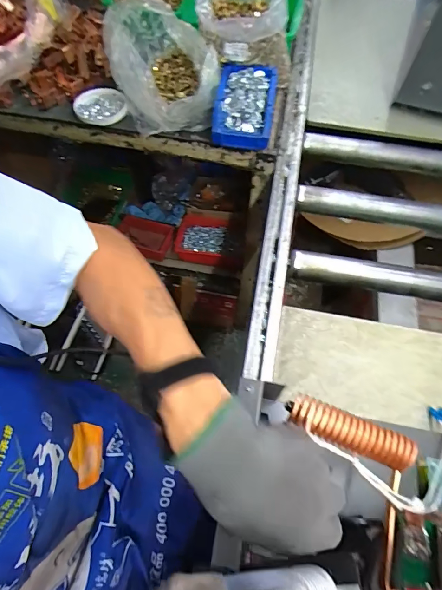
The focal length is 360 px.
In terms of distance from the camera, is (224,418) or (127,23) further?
(127,23)

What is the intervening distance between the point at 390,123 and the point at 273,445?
28.18 inches

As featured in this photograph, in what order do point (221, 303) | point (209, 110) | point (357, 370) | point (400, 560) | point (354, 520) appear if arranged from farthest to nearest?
point (221, 303), point (209, 110), point (357, 370), point (354, 520), point (400, 560)

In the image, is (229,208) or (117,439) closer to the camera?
(117,439)

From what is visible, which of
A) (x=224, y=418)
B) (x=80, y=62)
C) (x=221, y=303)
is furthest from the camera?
(x=221, y=303)

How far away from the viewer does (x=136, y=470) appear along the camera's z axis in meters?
0.491

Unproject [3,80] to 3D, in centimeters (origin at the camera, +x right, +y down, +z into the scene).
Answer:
(-41.0, -40.5, 68.5)

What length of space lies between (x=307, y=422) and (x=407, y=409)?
215mm

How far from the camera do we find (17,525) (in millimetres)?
314

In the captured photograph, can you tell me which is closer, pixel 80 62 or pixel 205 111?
pixel 205 111

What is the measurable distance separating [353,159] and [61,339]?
866 mm

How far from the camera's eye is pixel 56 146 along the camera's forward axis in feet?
3.636

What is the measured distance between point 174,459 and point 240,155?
554 mm

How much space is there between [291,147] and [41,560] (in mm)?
717

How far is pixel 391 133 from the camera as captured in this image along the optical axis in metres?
0.725

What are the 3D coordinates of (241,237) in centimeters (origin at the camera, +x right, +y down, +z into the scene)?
(5.7, -16.2, 101.7)

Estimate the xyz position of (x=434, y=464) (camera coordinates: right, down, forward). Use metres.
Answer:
(0.232, 0.185, 0.394)

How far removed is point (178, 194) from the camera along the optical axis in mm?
1024

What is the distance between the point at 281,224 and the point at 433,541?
1.491ft

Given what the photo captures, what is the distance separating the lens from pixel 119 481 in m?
0.482

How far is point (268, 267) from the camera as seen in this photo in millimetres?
573

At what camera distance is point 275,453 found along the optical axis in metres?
0.269

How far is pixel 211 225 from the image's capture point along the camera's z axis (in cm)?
104.0
